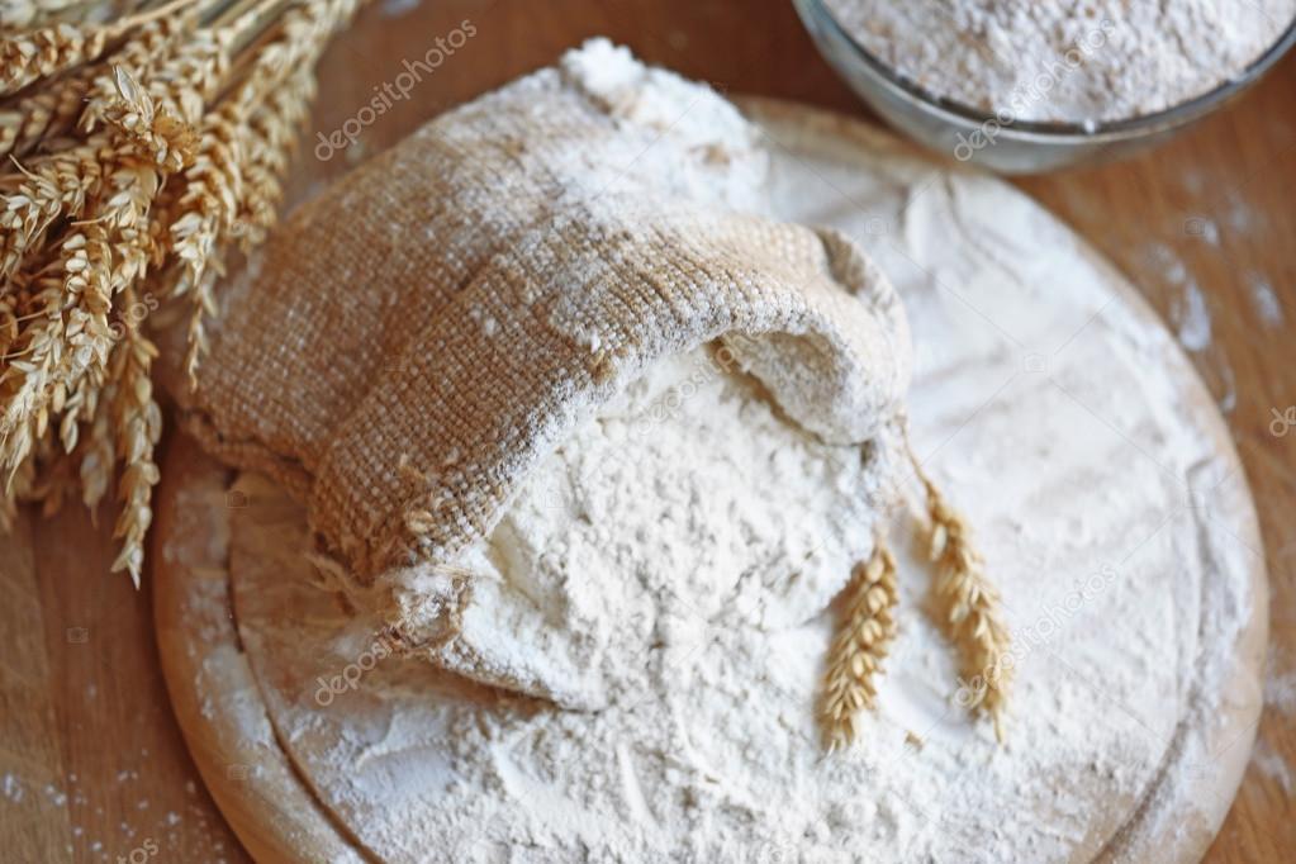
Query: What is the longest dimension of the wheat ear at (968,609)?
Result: 3.1 inches.
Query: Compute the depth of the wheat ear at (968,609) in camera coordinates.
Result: 22.4 inches.
